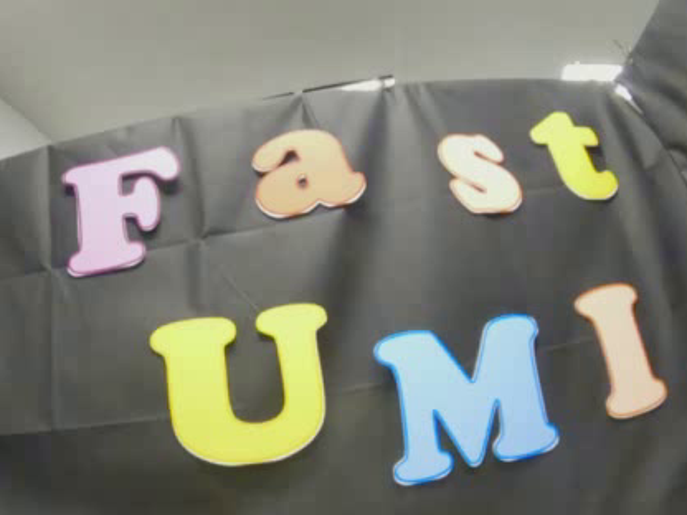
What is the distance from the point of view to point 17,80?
7.848 ft

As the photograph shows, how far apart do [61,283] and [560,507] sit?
1.180 metres

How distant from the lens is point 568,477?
895 millimetres

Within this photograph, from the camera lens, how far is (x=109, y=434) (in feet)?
2.874

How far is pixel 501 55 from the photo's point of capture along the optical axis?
268.0 centimetres

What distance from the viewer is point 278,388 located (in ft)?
3.126

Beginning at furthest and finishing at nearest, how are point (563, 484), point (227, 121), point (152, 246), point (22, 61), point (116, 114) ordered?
1. point (116, 114)
2. point (22, 61)
3. point (227, 121)
4. point (152, 246)
5. point (563, 484)

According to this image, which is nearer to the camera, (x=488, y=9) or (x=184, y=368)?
(x=184, y=368)

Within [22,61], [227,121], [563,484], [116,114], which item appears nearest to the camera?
[563,484]

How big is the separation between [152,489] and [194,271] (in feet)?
1.658

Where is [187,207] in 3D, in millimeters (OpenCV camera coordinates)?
(-337, -130, 1128)

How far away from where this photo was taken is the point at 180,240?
1088 millimetres

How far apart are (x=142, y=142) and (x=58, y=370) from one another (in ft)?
2.206

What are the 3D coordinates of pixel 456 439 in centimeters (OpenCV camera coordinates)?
(23.2, 36.1, 92.4)

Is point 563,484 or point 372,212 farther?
point 372,212

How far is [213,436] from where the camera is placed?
89.1 centimetres

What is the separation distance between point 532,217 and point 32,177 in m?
1.221

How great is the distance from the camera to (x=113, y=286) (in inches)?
40.69

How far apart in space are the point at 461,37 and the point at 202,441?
2590mm

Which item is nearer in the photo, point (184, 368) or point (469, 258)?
point (184, 368)

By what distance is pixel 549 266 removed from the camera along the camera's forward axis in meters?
1.103

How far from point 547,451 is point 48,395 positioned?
1.019 metres

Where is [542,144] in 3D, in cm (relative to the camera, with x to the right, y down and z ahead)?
(52.6, -33.1, 125.5)
